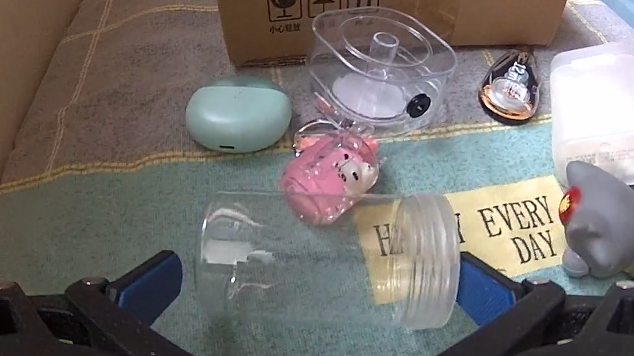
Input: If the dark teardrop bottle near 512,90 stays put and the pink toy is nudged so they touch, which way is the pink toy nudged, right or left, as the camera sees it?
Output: right
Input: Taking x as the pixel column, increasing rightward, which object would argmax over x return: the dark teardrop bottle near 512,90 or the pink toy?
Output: the dark teardrop bottle
